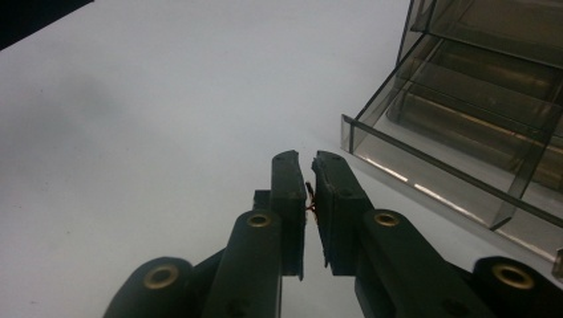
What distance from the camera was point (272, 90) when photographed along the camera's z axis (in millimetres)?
246

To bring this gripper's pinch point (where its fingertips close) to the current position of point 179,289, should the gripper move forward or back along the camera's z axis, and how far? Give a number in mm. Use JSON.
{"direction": "back", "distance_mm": 60}

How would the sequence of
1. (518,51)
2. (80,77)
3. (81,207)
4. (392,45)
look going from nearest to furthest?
(518,51) → (81,207) → (392,45) → (80,77)

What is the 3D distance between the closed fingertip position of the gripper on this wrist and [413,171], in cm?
5.7

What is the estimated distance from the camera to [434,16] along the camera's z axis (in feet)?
0.464

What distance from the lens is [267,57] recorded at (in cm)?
27.2

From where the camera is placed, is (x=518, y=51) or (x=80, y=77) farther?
(x=80, y=77)

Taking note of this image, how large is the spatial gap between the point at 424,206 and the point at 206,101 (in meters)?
0.186

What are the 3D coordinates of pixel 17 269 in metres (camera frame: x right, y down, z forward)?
(-0.168, 0.071, 0.184)

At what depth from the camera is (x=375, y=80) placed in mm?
237

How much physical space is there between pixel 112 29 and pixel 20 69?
10.7 centimetres

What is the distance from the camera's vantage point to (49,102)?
0.914 ft

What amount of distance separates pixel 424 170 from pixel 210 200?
0.131m

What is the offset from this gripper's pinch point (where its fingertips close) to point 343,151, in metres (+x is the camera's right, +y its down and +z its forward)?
(0.035, -0.011, 0.089)

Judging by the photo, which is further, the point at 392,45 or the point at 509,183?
the point at 392,45

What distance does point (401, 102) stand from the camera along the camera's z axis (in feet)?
0.635

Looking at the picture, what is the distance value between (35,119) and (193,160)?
0.579 ft

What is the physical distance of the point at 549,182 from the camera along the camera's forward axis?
0.531ft

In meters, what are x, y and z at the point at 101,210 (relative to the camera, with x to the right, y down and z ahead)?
(-0.126, 0.036, 0.201)

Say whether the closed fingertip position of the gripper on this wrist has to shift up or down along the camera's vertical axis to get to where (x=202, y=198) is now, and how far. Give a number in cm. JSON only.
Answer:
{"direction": "down", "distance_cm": 2.0}

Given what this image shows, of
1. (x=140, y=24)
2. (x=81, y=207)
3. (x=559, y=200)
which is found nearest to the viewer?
(x=559, y=200)

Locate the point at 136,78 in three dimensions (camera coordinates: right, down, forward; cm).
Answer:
(-14.2, -7.8, 28.2)

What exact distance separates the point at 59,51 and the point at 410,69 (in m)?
0.379

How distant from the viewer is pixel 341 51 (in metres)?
0.264

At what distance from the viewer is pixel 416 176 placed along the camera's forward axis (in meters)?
0.136

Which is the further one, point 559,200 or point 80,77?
point 80,77

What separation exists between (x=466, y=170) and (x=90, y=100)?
0.318 meters
